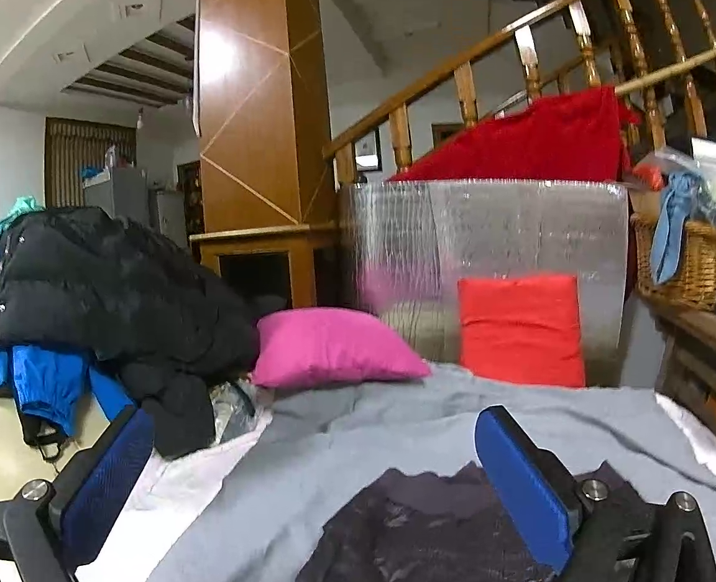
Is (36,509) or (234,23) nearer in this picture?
(36,509)

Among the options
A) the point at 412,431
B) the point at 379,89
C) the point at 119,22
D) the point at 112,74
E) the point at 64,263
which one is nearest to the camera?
the point at 64,263

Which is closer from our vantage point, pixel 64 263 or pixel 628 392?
pixel 64 263

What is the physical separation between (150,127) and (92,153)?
3.284 feet

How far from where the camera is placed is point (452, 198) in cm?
117.4

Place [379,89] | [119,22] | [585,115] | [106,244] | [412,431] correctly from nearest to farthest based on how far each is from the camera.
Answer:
1. [106,244]
2. [412,431]
3. [585,115]
4. [119,22]
5. [379,89]

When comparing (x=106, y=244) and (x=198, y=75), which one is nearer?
(x=106, y=244)

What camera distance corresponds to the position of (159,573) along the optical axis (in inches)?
14.86

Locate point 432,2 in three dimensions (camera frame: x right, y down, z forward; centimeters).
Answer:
(78.0, -263.1, 272.3)

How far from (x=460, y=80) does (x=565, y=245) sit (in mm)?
657

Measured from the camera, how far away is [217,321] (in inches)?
32.39

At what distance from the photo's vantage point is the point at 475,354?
1.059 m

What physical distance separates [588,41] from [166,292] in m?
1.590

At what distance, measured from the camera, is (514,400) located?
2.784ft

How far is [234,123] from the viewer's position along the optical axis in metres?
1.114

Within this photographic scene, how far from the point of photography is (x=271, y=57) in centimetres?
104.0

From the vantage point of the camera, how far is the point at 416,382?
0.886 m

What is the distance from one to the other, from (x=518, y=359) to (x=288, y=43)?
1.182 metres

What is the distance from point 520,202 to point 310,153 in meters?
0.699

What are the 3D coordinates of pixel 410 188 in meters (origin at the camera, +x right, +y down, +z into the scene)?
(0.174, -0.330, 1.193)

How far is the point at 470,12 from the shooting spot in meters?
2.865

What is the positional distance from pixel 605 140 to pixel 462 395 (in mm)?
942

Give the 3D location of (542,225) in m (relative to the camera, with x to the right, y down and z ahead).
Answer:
(0.601, -0.210, 1.115)
